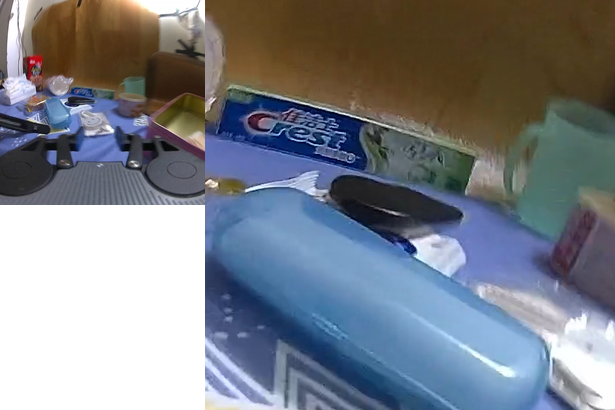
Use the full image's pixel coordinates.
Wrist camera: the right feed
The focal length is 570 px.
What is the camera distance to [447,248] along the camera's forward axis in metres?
0.297

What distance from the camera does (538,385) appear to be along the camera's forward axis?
7.14 inches

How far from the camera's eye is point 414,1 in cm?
46.9

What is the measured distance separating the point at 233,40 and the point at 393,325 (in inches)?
14.40

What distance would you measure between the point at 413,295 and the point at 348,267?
0.026m

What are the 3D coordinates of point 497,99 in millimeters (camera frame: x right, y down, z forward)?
(77, -98, 512)

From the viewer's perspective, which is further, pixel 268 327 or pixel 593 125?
pixel 593 125

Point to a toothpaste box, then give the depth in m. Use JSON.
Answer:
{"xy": [345, 141], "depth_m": 0.423}

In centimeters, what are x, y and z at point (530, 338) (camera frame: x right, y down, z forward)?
(4.3, 4.7, 19.5)

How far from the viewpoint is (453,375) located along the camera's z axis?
0.173 meters

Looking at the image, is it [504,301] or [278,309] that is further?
[504,301]

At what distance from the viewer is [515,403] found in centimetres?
17.3

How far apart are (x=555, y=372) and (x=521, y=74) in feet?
1.102

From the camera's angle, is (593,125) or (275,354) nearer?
(275,354)

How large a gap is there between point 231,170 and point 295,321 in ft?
0.560

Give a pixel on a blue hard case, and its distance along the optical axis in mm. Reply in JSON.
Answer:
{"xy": [375, 308], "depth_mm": 189}

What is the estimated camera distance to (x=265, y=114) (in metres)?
0.405

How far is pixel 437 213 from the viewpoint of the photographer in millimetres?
311

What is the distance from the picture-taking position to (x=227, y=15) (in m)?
0.455

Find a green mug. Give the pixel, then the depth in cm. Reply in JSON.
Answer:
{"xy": [574, 171], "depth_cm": 42.3}
